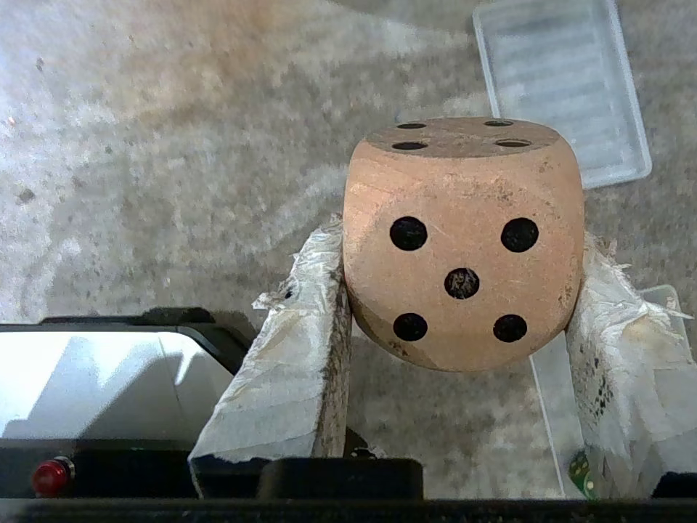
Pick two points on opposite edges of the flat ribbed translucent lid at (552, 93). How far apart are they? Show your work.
Real span ≈ 18.9 cm
Opposite edges: (491, 107), (632, 75)
Apparent span = √((632 − 491)² + (107 − 75)²) = 145 px
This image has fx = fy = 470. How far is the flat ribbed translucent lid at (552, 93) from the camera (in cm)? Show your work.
Distance = focal length × real span ÷ apparent span = 470 × 18.9 ÷ 145 = 61.3 cm
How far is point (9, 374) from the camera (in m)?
0.395
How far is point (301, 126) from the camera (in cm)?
64.6
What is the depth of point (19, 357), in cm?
39.4
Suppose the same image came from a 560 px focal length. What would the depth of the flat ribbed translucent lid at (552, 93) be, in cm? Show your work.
Distance = focal length × real span ÷ apparent span = 560 × 18.9 ÷ 145 = 73.0 cm
